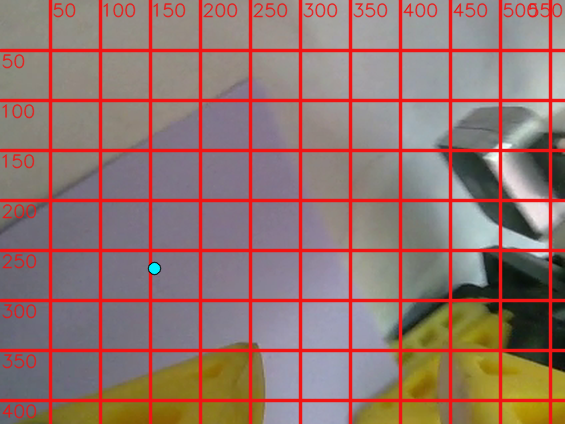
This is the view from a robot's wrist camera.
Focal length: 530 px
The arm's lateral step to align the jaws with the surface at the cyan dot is 5 cm left.
